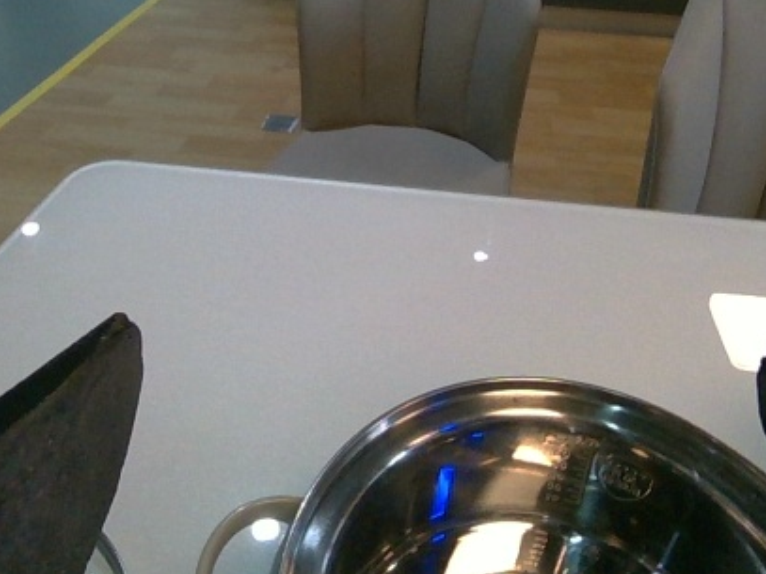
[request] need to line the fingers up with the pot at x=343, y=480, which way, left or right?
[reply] left
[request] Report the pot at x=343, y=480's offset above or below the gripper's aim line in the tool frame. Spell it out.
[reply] down twenty-one centimetres
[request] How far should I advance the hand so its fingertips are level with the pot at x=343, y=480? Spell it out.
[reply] fifteen centimetres
